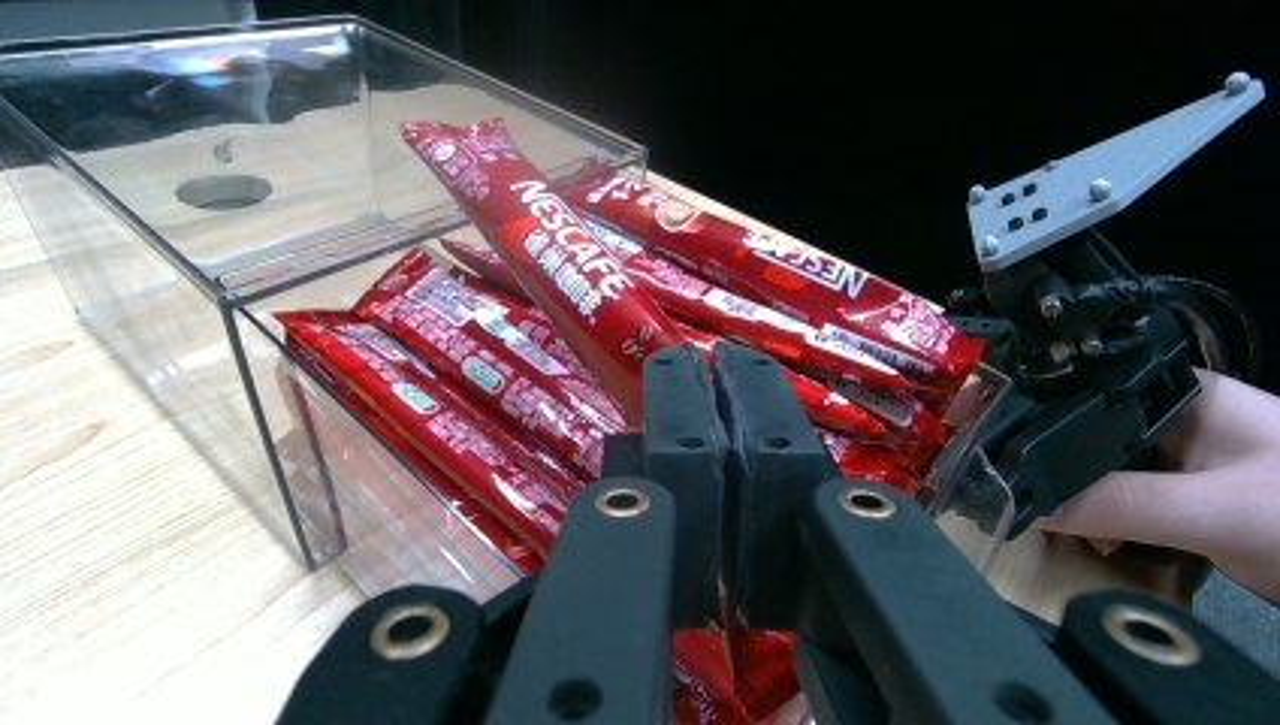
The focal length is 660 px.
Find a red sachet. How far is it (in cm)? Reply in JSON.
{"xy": [864, 312], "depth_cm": 18.3}
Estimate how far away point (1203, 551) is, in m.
0.211
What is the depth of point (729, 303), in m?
0.181
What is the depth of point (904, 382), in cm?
16.5
